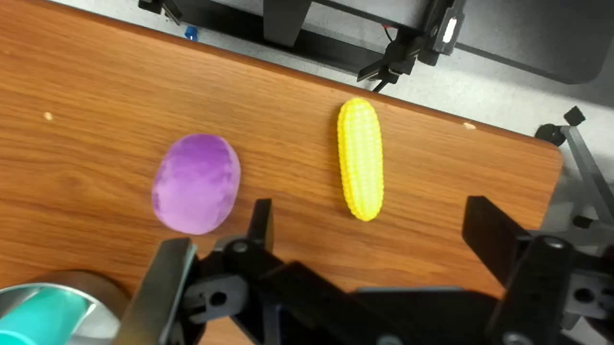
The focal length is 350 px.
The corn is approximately 0.03 m in width.
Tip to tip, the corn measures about 0.10 m.
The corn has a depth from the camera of 0.27 m.
